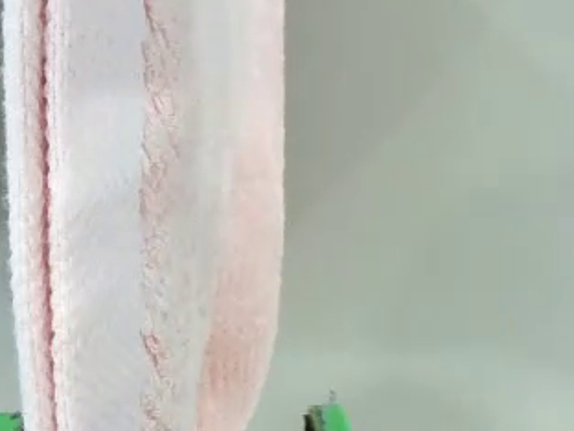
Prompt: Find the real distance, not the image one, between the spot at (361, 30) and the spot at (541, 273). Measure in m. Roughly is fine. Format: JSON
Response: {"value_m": 0.23}

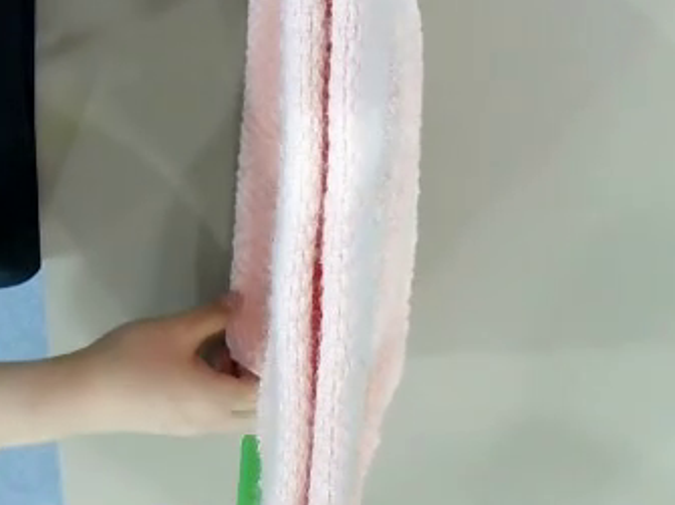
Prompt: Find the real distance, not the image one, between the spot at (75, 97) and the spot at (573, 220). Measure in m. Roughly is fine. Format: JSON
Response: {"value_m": 0.38}

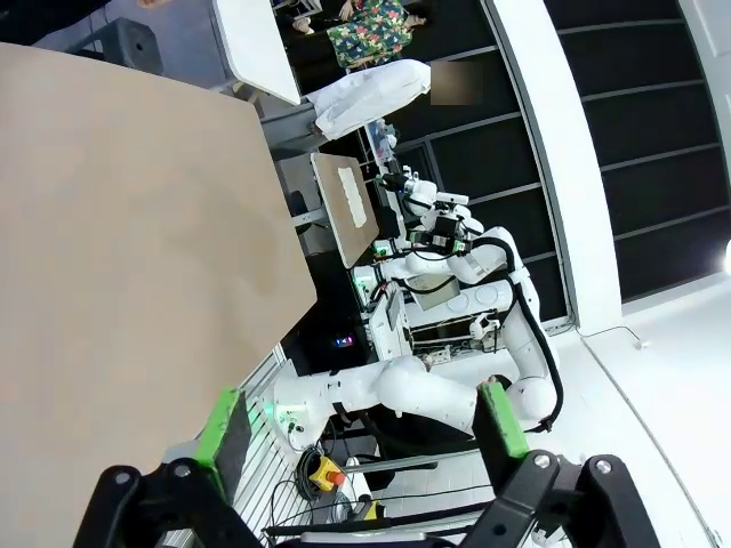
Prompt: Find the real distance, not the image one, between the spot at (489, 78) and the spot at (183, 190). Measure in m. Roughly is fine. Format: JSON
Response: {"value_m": 4.03}

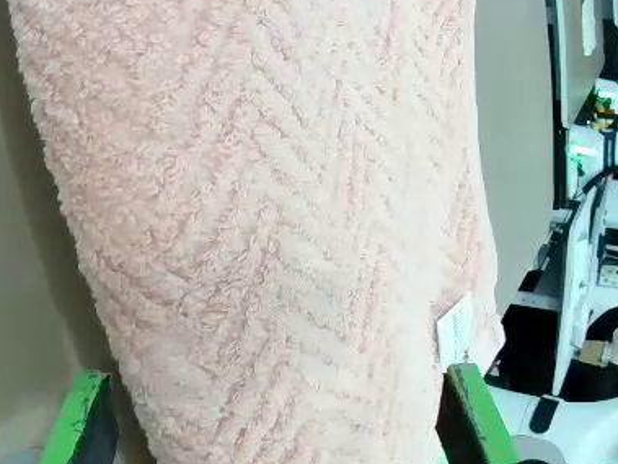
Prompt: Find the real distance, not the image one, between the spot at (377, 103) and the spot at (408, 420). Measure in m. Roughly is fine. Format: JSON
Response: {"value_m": 0.11}

